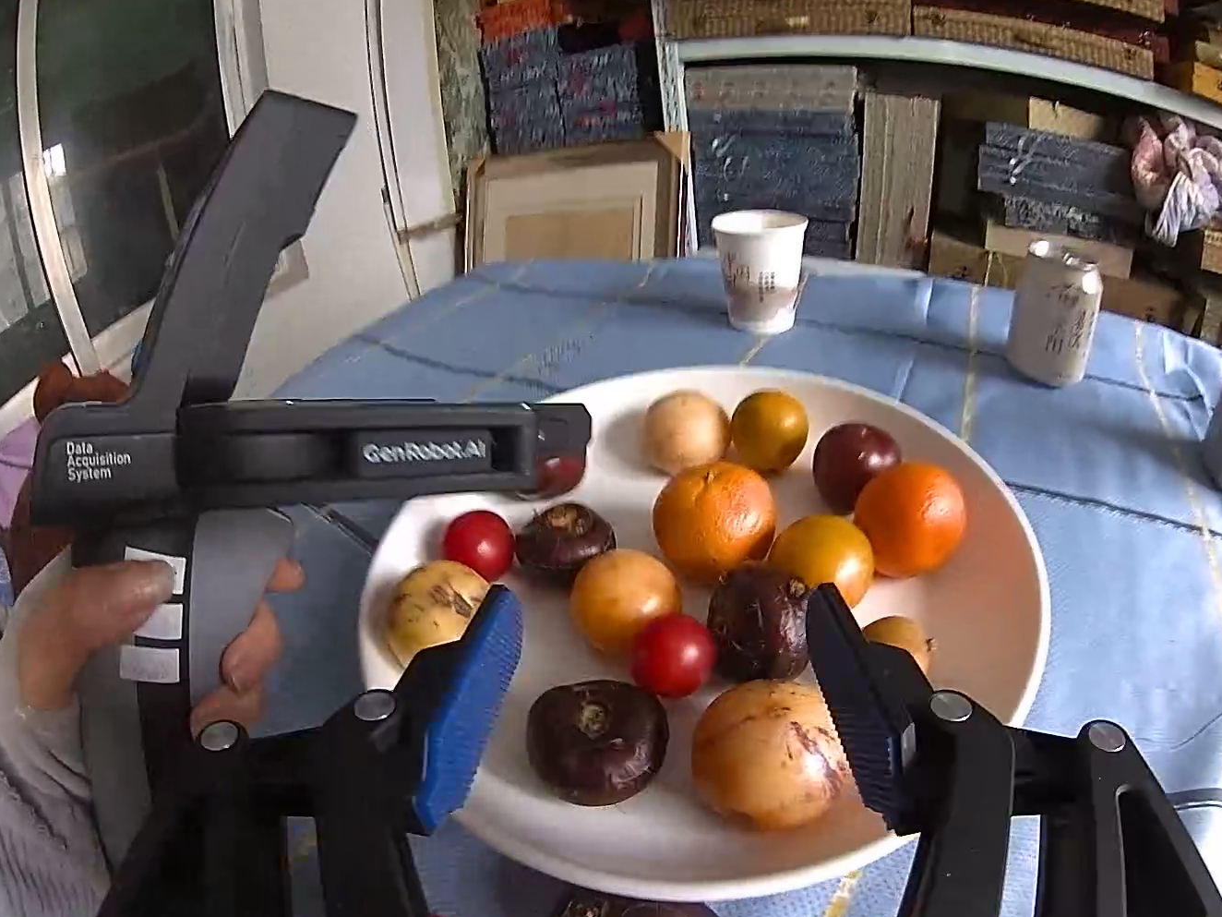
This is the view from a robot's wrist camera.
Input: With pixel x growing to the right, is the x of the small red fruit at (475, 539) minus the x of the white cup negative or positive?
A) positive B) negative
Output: B) negative
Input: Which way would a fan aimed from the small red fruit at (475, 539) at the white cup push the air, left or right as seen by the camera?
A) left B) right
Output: B) right
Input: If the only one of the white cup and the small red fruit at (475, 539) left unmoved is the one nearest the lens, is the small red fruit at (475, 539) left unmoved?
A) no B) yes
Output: B) yes
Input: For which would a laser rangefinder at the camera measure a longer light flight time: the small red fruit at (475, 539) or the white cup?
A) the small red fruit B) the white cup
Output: B) the white cup
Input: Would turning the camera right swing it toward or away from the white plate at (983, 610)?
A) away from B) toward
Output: B) toward
